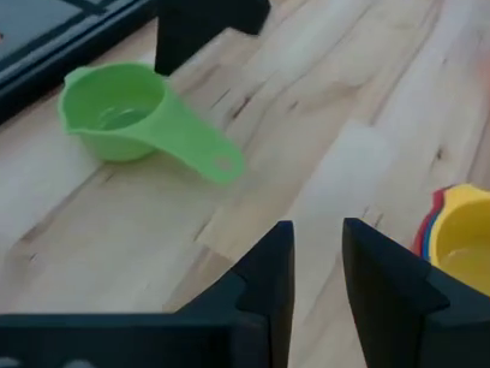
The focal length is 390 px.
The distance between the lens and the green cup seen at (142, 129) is 0.25 meters.
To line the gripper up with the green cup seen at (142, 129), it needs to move 0.10 meters left.
